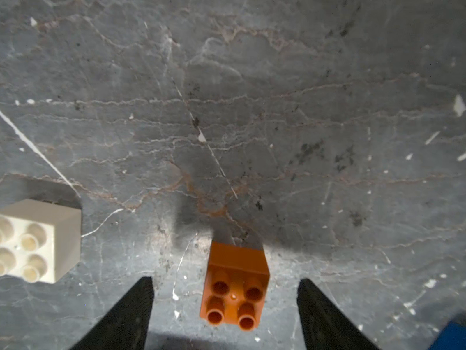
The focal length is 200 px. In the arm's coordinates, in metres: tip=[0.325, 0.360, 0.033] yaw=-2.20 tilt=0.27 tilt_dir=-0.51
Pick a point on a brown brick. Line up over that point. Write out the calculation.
Brown brick: pixel (234, 290)
Spot straight below the gripper: (228, 286)
Error right in the image ~ 0.003 m
Error up in the image ~ -0.004 m
Image right, in the arm's axes = (cos(yaw), sin(yaw)) = (cos(-2.20), sin(-2.20)) = (-0.589, -0.808)
Image up, in the arm's axes = (-sin(yaw), cos(yaw)) = (0.808, -0.589)
Move = error right * image right + error up * image up = 0.003 * (-0.589, -0.808) + (-0.004) * (0.808, -0.589) = (-0.005, 0.000) m
Target = tip + move = (0.325, 0.360) + (-0.005, 0.000) = (0.320, 0.360) m
Length of the move = sqrt((-0.005)**2 + 0.000**2) = 0.005 m
Lined up to begin with (within 0.02 m)? 0.005 < 0.02, so yes
